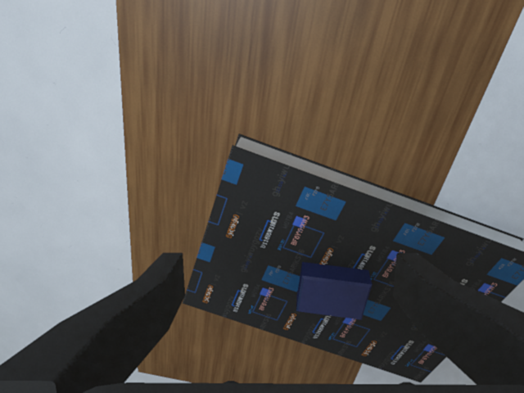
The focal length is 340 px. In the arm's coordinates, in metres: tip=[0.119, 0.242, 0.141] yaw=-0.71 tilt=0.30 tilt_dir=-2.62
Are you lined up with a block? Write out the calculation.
Block: at (333, 291)
Spot straight below the gripper: (293, 198)
Error right in the picture ≈ 0.030 m
Error up in the picture ≈ -0.060 m
Picture right, in the arm's axes = (cos(yaw), sin(yaw)) = (cos(-0.71), sin(-0.71)) = (0.758, -0.652)
Picture up, in the arm's axes = (-sin(yaw), cos(yaw)) = (0.652, 0.758)
Move = error right × picture right + error up × picture up = 0.030 × (0.758, -0.652) + (-0.060) × (0.652, 0.758) = (-0.016, -0.065) m
Goal = tip + move = (0.119, 0.242) + (-0.016, -0.065) = (0.103, 0.177) m
Length of the move = √((-0.016)² + (-0.065)²) = 0.067 m
Lined up (within 0.02 m)? 0.067 ≥ 0.02, so no
